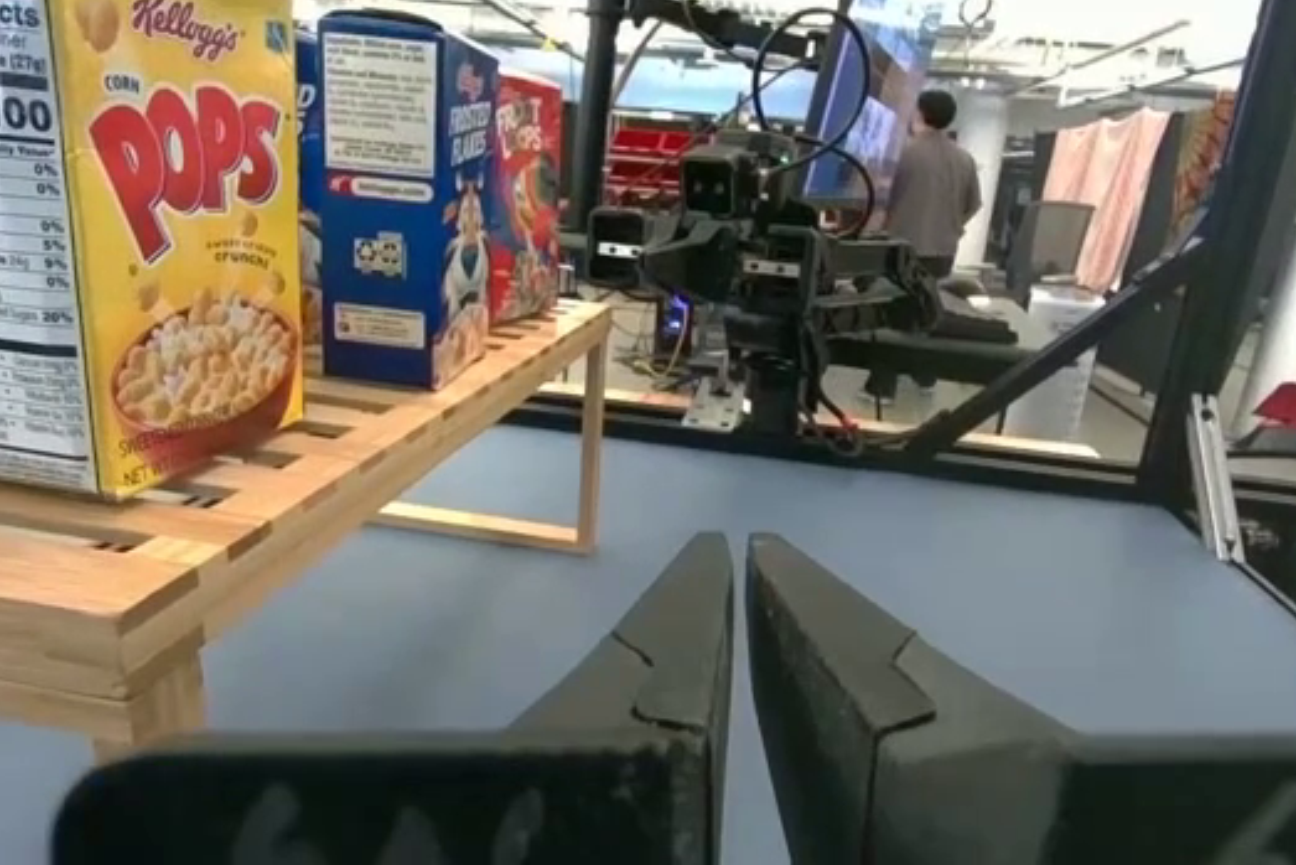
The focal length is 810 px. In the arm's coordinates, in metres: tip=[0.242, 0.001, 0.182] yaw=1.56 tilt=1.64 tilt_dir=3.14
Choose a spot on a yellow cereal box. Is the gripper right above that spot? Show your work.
Yellow cereal box: at (95, 85)
Spot straight below the gripper: below the image
Offset right in the image: about -0.127 m
Offset up in the image: about 0.064 m
Image right, in the arm's axes = (cos(yaw), sin(yaw)) = (cos(1.56), sin(1.56)) = (0.011, 1.000)
Image up, in the arm's axes = (-sin(yaw), cos(yaw)) = (-1.000, 0.011)
Move = offset right * image right + offset up * image up = -0.127 * (0.011, 1.000) + 0.064 * (-1.000, 0.011) = (-0.065, -0.126) m
Goal = tip + move = (0.242, 0.001) + (-0.065, -0.126) = (0.177, -0.125) m
Distance to move = sqrt((-0.065)^2 + (-0.126)^2) = 0.142 m
Lined up (within 0.02 m)? 0.142 >= 0.02, so no
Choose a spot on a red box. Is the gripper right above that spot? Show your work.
Red box: at (524, 182)
Spot straight below the gripper: below the image
Offset right in the image: about -0.083 m
Offset up in the image: about 0.289 m
Image right, in the arm's axes = (cos(yaw), sin(yaw)) = (cos(1.56), sin(1.56)) = (0.011, 1.000)
Image up, in the arm's axes = (-sin(yaw), cos(yaw)) = (-1.000, 0.011)
Move = offset right * image right + offset up * image up = -0.083 * (0.011, 1.000) + 0.289 * (-1.000, 0.011) = (-0.290, -0.080) m
Goal = tip + move = (0.242, 0.001) + (-0.290, -0.080) = (-0.048, -0.079) m
Distance to move = sqrt((-0.290)^2 + (-0.080)^2) = 0.301 m
Lined up (within 0.02 m)? 0.301 >= 0.02, so no
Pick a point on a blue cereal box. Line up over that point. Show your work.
Blue cereal box: at (407, 80)
Spot straight below the gripper: below the image
Offset right in the image: about -0.101 m
Offset up in the image: about 0.173 m
Image right, in the arm's axes = (cos(yaw), sin(yaw)) = (cos(1.56), sin(1.56)) = (0.011, 1.000)
Image up, in the arm's axes = (-sin(yaw), cos(yaw)) = (-1.000, 0.011)
Move = offset right * image right + offset up * image up = -0.101 * (0.011, 1.000) + 0.173 * (-1.000, 0.011) = (-0.174, -0.099) m
Goal = tip + move = (0.242, 0.001) + (-0.174, -0.099) = (0.068, -0.098) m
Distance to move = sqrt((-0.174)^2 + (-0.099)^2) = 0.200 m
Lined up to begin with (within 0.02 m)? 0.200 >= 0.02, so no
